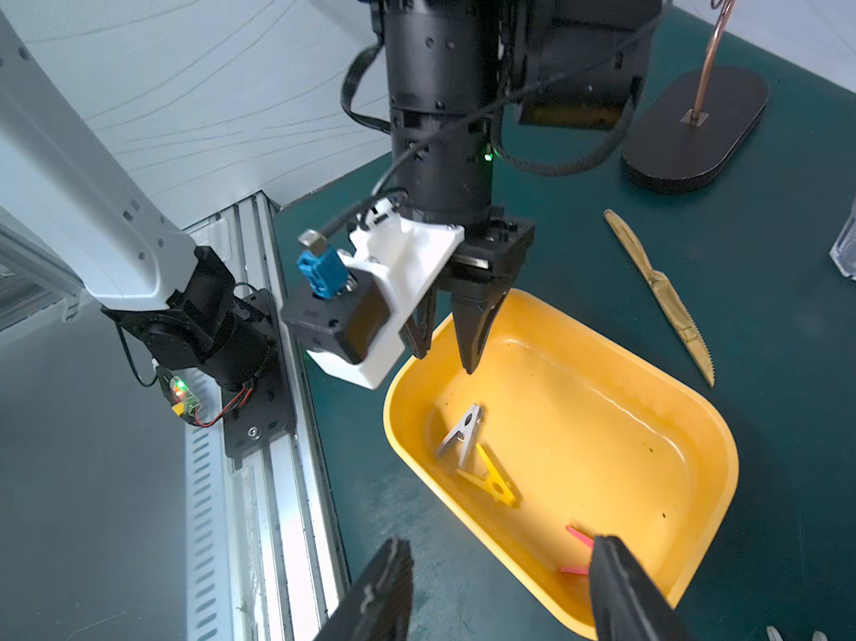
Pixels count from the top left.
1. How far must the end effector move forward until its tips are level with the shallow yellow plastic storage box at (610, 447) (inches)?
8.1 inches from the fingertips.
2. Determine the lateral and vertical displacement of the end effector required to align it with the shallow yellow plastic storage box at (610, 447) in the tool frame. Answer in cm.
Move 10.2 centimeters right and 13.8 centimeters down.
